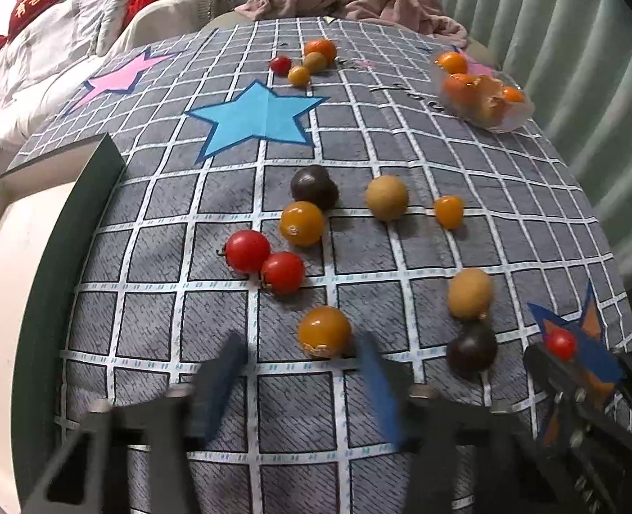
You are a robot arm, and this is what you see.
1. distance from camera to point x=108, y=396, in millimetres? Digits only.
100
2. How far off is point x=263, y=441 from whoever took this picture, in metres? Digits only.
0.101
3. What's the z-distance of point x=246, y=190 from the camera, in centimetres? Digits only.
16.7
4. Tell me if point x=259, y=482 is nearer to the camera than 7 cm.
nope
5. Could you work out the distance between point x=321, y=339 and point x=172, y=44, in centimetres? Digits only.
56.9
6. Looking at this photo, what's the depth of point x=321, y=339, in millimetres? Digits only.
109
